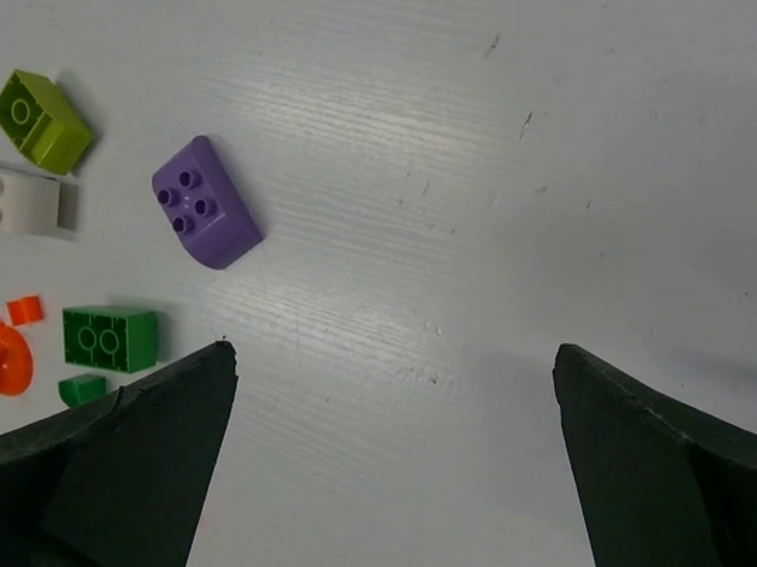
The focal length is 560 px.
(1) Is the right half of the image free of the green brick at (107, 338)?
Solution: Yes.
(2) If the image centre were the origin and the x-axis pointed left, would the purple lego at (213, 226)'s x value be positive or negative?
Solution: Positive.
